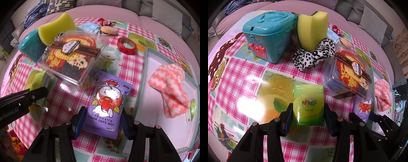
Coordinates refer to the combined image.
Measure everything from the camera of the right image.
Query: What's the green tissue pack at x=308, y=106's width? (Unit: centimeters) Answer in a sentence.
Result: The real width of the green tissue pack at x=308, y=106 is roughly 4.5 cm.
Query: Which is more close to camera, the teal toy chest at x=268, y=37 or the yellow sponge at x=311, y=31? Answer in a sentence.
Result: In the comparison between the teal toy chest at x=268, y=37 and the yellow sponge at x=311, y=31, the closer to the camera is the teal toy chest.
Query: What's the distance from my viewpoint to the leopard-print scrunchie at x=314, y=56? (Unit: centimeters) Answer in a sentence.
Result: Looking through the camera, the leopard-print scrunchie at x=314, y=56 is about 11.7 cm away.
